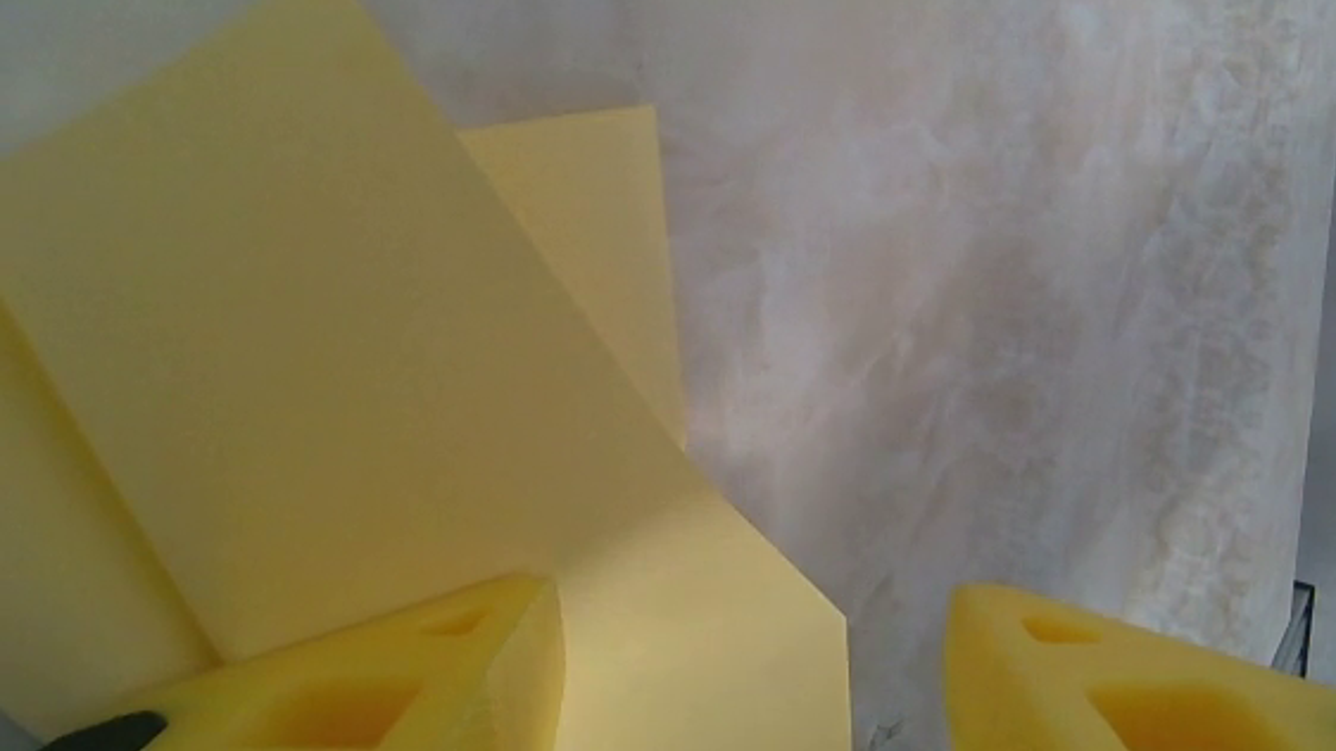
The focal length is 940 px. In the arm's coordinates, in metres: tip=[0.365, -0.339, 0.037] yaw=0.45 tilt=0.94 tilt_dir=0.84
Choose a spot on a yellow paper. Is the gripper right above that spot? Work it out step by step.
Yellow paper: pixel (350, 407)
Spot straight below the gripper: (607, 566)
Error right in the image ≈ -0.029 m
Error up in the image ≈ 0.024 m
Image right, in the arm's axes = (cos(yaw), sin(yaw)) = (cos(0.45), sin(0.45)) = (0.900, 0.435)
Image up, in the arm's axes = (-sin(yaw), cos(yaw)) = (-0.435, 0.900)
Move = error right * image right + error up * image up = -0.029 * (0.900, 0.435) + 0.024 * (-0.435, 0.900) = (-0.037, 0.009) m
New position = tip + move = (0.365, -0.339) + (-0.037, 0.009) = (0.328, -0.330) m
Length of the move = sqrt((-0.037)^2 + 0.009^2) = 0.038 m
Lined up (within 0.02 m)? 0.038 >= 0.02, so no
